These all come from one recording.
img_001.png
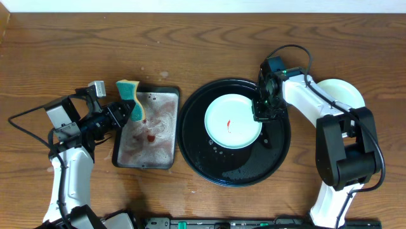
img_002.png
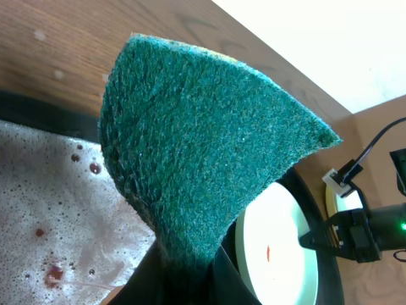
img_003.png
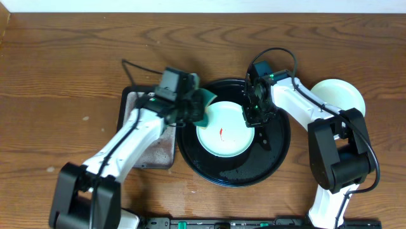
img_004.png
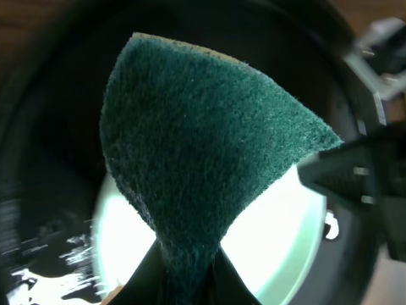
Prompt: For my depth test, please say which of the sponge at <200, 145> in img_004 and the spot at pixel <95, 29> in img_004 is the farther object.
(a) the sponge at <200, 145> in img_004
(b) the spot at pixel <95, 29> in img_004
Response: (b) the spot at pixel <95, 29> in img_004

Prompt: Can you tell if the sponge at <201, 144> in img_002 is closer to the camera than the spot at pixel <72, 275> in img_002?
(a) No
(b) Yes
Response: (b) Yes

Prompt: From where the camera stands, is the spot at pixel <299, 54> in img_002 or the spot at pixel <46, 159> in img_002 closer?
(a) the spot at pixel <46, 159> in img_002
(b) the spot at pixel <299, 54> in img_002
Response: (a) the spot at pixel <46, 159> in img_002

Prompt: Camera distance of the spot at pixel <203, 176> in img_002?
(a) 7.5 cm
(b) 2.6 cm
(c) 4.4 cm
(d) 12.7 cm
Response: (a) 7.5 cm

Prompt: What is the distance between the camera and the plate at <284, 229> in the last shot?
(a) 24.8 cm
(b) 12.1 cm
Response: (a) 24.8 cm

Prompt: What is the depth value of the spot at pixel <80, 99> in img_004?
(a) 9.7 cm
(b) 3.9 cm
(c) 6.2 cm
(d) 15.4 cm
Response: (d) 15.4 cm

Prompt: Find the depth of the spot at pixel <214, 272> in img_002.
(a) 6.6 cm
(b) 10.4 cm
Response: (a) 6.6 cm

